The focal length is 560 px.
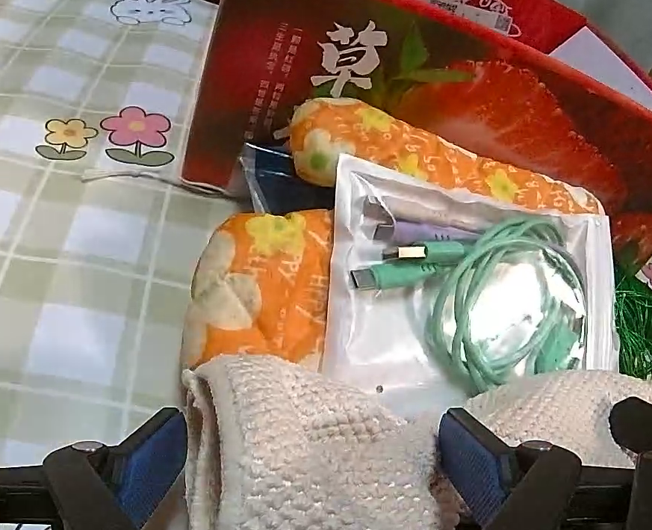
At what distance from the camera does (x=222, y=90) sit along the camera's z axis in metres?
0.248

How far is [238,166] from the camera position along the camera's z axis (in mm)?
278

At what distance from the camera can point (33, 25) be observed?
357mm

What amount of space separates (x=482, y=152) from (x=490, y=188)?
0.031 m

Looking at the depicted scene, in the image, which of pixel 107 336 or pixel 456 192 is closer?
pixel 107 336

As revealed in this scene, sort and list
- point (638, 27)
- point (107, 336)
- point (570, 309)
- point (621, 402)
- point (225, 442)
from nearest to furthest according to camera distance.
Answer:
point (225, 442) → point (621, 402) → point (107, 336) → point (570, 309) → point (638, 27)

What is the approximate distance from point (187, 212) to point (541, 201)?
176 millimetres

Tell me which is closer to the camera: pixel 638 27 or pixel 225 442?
pixel 225 442

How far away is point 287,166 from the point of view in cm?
25.9

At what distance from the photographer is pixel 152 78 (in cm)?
35.1

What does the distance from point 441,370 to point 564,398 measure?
5.0 centimetres

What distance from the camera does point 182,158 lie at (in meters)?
0.303

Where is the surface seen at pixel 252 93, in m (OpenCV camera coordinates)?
(-0.033, -0.079, 0.250)

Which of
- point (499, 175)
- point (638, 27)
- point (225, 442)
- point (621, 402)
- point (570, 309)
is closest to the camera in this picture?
point (225, 442)

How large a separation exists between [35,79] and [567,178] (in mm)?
327

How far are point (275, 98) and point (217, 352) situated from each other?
0.416 ft

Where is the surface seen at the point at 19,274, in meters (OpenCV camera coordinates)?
(-0.131, 0.003, 0.215)

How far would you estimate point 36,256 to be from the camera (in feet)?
0.736

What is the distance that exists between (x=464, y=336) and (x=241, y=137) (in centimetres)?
14.2

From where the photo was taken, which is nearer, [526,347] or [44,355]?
[44,355]

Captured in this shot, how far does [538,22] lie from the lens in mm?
438

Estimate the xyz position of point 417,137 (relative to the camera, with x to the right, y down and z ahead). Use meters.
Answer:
(0.041, -0.058, 0.246)

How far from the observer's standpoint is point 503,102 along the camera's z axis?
0.255 meters
